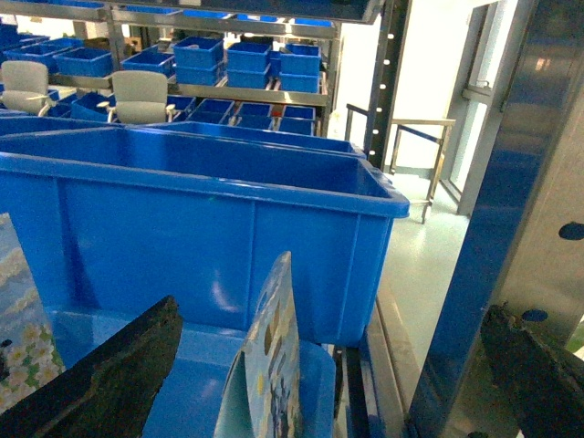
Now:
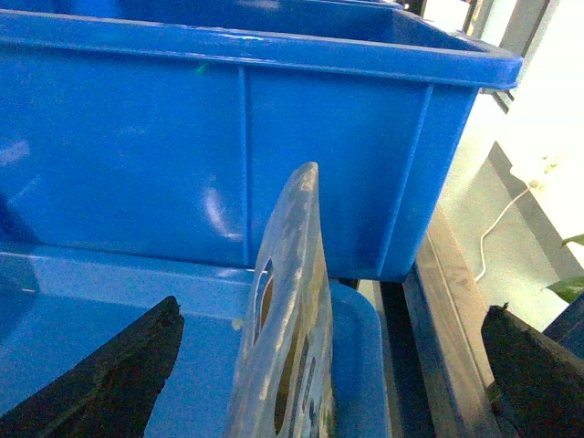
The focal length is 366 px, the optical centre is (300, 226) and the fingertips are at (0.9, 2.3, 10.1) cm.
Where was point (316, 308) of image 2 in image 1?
[287, 328]
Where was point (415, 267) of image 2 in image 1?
[365, 336]
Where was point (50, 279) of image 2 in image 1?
[102, 334]
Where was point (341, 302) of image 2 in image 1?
[309, 353]
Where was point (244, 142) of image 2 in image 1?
[251, 246]
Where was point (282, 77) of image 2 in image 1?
[276, 207]
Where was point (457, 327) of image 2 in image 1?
[390, 372]
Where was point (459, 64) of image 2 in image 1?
[374, 204]
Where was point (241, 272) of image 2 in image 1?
[240, 332]
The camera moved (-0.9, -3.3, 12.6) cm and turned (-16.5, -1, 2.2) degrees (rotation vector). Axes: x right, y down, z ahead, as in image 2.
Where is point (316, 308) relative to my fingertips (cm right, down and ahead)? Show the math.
Match in image 1: (287, 328)
Lens distortion: small
With the camera's turn undone = (287, 328) rotated by (16.5, 1, -2.2) degrees = (296, 220)
Shift in y = 220 − 308 = -88 px
Pixels from centre = 220 − 226 = -6 px
Depth = (focal length × move down − pixels from centre × move ahead) ÷ shift = (366 × (-3.3) − (-6) × 12.6) ÷ (-88) = (-1207.8 − (-75.6)) ÷ (-88) = -1132.2 ÷ (-88) = 12.9 cm
Right of the camera = (x − centre x) × depth ÷ focal length = (316 − 300) × 12.9 ÷ 366 = 0.6 cm
Down from the camera = (y − centre y) × depth ÷ focal length = (308 − 226) × 12.9 ÷ 366 = 2.9 cm
Offset = (right, down, depth) − fingertips = (0.6, 2.9, 12.9) − (0.9, 2.3, 10.1) = (-0.3, 0.6, 2.8) cm
Between the fingers? no
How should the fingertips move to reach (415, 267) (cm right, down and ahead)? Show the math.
Match in image 1: (365, 336)
Lens distortion: small
With the camera's turn undone = (365, 336) rotated by (16.5, 1, -2.2) degrees = (371, 225)
Shift in x = 371 − 415 = -44 px
Pixels from centre = 371 − 300 = 71 px
Depth = (focal length × move right − pixels from centre × move ahead) ÷ shift = (366 × (-0.9) − 71 × 12.6) ÷ (-44) = (-329.4 − 894.6) ÷ (-44) = -1224 ÷ (-44) = 27.8 cm
Right of the camera = (x − centre x) × depth ÷ focal length = (415 − 300) × 27.8 ÷ 366 = 8.7 cm
Down from the camera = (y − centre y) × depth ÷ focal length = (267 − 226) × 27.8 ÷ 366 = 3.1 cm
Offset = (right, down, depth) − fingertips = (8.7, 3.1, 27.8) − (0.9, 2.3, 10.1) = (7.8, 0.8, 17.7) cm
Between the fingers? no
